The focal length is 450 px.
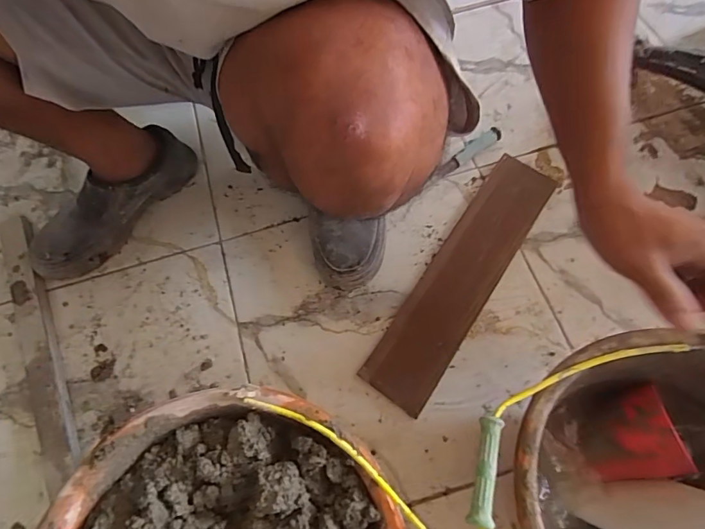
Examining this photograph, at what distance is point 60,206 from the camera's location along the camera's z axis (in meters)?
0.701

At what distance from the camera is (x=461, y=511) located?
502mm

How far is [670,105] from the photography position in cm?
74.5

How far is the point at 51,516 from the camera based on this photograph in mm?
342

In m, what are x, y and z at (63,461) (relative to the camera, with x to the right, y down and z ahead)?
(-0.334, 0.227, 0.525)

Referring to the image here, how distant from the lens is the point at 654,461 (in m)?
0.403

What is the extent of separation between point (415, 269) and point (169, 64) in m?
0.388

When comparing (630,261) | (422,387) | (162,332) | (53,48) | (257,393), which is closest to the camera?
(630,261)

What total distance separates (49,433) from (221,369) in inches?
8.18

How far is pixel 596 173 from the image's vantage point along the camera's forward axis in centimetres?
35.3

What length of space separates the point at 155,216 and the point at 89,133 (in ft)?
0.505

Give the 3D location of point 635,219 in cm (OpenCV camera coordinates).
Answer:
(20.3, -3.3, 32.6)

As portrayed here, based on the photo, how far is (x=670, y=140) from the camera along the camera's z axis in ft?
2.325

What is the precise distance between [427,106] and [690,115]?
2.249 ft

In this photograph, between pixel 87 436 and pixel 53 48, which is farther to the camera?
pixel 87 436

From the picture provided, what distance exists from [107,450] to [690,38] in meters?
1.151

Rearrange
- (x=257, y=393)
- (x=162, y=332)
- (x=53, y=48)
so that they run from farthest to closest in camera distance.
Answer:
(x=162, y=332), (x=53, y=48), (x=257, y=393)

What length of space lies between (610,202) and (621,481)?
0.266 meters

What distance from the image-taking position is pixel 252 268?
0.642m

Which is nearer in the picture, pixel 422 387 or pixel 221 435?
pixel 221 435

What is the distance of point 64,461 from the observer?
525 mm

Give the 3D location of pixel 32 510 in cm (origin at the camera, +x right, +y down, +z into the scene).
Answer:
(-36.6, 28.1, 51.9)

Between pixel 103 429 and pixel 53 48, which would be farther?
pixel 103 429
